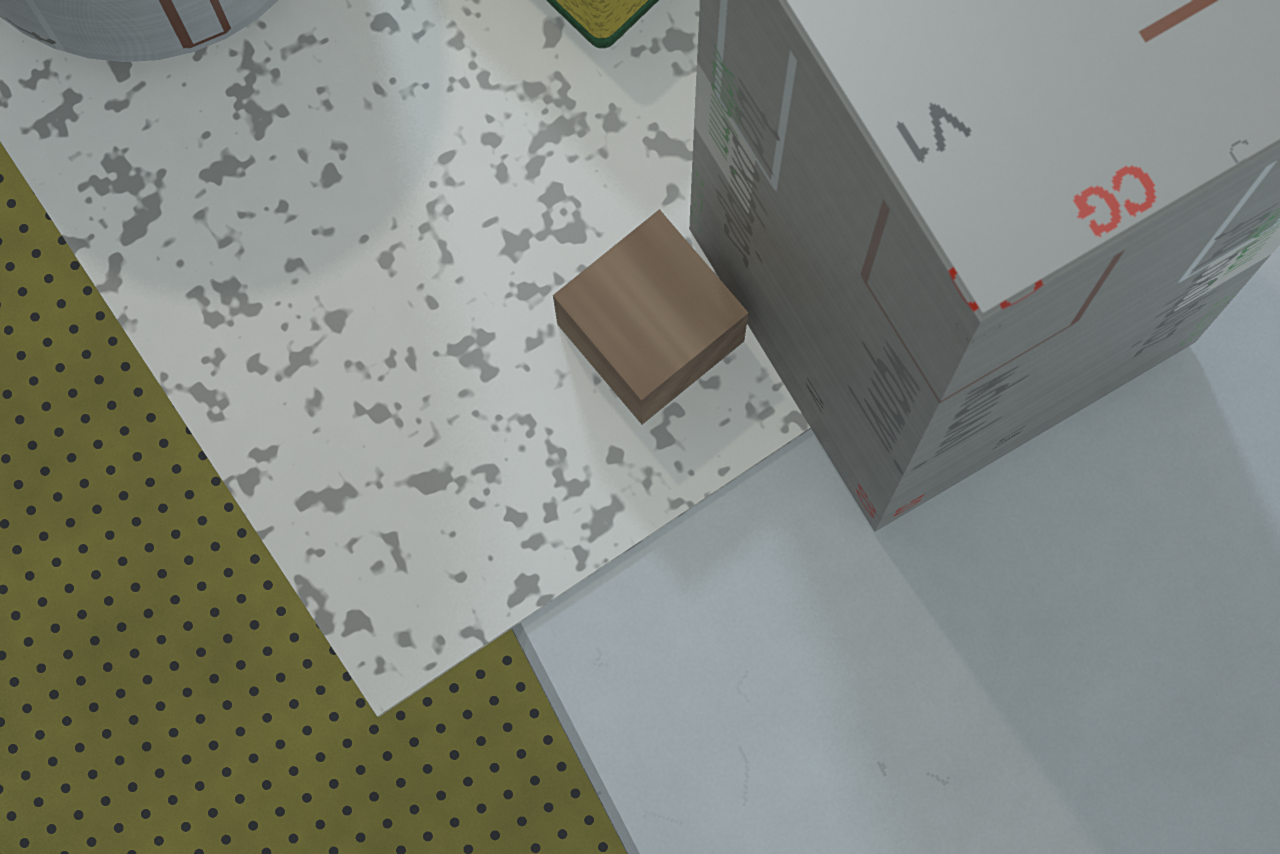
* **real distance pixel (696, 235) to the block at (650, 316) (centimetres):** 3
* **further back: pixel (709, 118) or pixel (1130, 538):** pixel (1130, 538)
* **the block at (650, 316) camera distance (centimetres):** 57
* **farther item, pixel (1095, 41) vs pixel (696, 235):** pixel (696, 235)
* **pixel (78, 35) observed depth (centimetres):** 59
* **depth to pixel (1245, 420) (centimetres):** 60
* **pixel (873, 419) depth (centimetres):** 52
